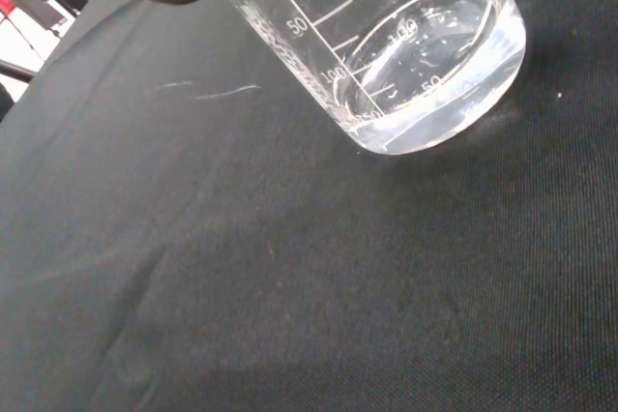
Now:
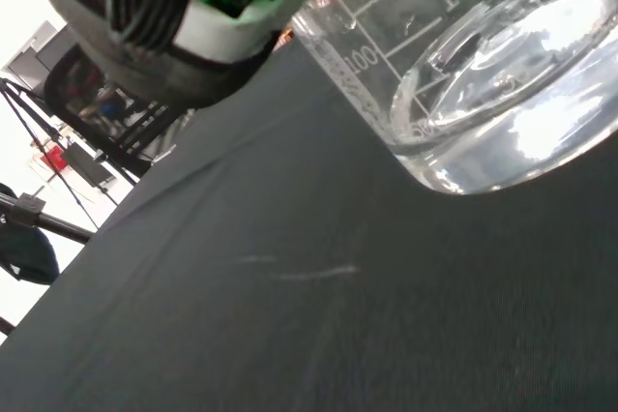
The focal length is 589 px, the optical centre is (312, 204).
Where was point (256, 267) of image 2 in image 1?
[177, 91]
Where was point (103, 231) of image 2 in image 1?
[45, 68]
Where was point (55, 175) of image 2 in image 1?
[4, 19]
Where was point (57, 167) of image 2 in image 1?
[4, 10]
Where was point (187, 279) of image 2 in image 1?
[118, 107]
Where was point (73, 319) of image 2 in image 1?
[20, 152]
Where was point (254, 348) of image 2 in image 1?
[171, 160]
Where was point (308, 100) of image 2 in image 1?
out of view
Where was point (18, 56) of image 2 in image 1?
out of view
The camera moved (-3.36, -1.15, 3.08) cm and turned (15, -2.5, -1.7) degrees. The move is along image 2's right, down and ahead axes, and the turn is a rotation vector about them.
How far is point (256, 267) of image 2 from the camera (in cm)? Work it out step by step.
Same point in image 1: (177, 91)
Lens distortion: small
Corrected for the turn = (177, 91) rotated by (-15, 2.5, 1.7) degrees = (207, 243)
Shift in x = 207 - 256 = -49 px
Pixels from centre = 207 - 312 = -105 px
Depth = (focal length * move right - pixels from centre * move ahead) / shift = (589 * (-3.36) - (-105) * 3.08) / (-49) = (-1979.04 - (-323.4)) / (-49) = -1655.64 / (-49) = 33.8 cm
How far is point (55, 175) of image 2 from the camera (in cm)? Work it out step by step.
Same point in image 1: (4, 19)
Lens distortion: small
Corrected for the turn = (4, 19) rotated by (-15, 2.5, 1.7) degrees = (52, 173)
Shift in x = 52 - 55 = -3 px, too small to triangulate
Depth by eye ~ 437.1 cm
